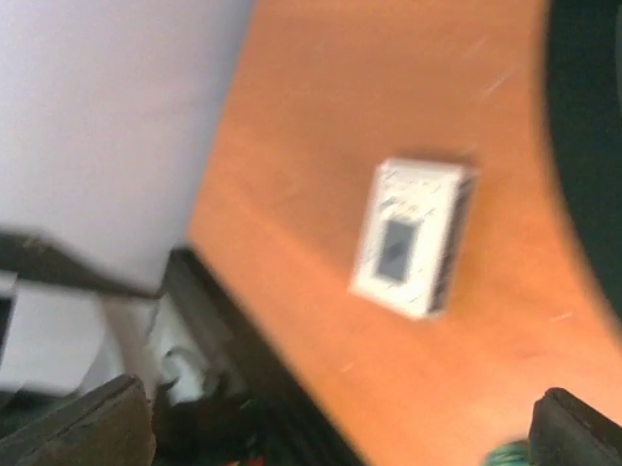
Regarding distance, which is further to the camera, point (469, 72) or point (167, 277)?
point (167, 277)

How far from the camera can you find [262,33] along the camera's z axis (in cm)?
52.8

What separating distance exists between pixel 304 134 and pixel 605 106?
260mm

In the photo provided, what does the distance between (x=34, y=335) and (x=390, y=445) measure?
1.702 ft

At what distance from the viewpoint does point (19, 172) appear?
21.59 inches

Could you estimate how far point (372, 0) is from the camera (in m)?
0.38

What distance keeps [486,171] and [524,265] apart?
6.0cm

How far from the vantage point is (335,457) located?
1.150ft

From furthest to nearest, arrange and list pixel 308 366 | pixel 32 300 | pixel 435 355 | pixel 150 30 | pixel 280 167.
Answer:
1. pixel 32 300
2. pixel 150 30
3. pixel 280 167
4. pixel 308 366
5. pixel 435 355

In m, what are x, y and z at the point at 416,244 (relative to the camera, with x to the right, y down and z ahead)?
(0.063, 0.007, 0.287)

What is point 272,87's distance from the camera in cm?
49.5

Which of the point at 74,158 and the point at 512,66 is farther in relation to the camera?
the point at 74,158

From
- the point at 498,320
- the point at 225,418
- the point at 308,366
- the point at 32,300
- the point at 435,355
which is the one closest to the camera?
the point at 498,320

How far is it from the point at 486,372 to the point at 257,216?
287mm

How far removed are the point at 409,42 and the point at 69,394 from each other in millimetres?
306

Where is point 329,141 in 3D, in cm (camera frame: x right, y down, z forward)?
(1.6, -7.6, 40.5)

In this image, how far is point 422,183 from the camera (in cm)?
28.9

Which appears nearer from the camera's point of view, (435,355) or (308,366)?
(435,355)

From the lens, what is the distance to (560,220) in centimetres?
23.6

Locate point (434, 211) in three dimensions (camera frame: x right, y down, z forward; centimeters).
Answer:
(7.2, -1.2, 27.9)

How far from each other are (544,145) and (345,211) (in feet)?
0.53

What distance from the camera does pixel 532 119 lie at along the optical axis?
0.26 m

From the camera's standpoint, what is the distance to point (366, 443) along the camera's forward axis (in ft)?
1.07
